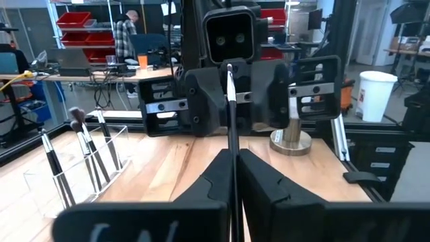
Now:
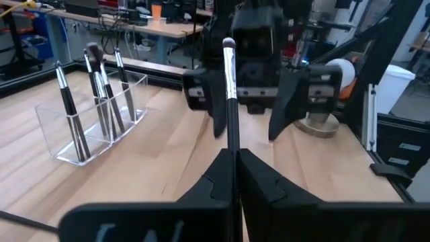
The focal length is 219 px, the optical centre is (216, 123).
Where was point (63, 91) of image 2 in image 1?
[49, 154]
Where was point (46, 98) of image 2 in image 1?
[39, 161]
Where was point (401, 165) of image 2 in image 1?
[383, 168]
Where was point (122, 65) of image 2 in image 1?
[104, 121]
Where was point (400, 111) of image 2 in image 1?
[393, 112]
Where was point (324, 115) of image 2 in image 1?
[297, 134]
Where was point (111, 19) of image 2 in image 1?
[102, 75]
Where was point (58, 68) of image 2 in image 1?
[44, 135]
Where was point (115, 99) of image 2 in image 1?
[99, 153]
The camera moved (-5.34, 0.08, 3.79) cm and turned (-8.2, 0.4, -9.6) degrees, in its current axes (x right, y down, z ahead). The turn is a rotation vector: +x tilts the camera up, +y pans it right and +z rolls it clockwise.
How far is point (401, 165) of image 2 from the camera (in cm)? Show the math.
Match in image 1: (383, 168)
Lens distortion: small
Without the rotation = (383, 168) rotated by (8.2, -0.4, 9.6) degrees = (369, 162)
Disparity in x = 369 - 401 = -32 px
Pixels from centre = 369 - 216 = 153 px
Depth = (focal length * move right - pixels from centre * move ahead) / disparity = (219 * (-5.34) - 153 * 3.79) / (-32) = (-1169.46 - 579.87) / (-32) = -1749.33 / (-32) = 54.7 cm
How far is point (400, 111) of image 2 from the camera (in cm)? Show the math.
Match in image 1: (393, 112)
Lens distortion: small
Without the rotation = (393, 112) rotated by (8.2, -0.4, 9.6) degrees = (394, 110)
Disparity in x = 394 - 400 = -6 px, too small to triangulate
Estimated depth: about 283.4 cm
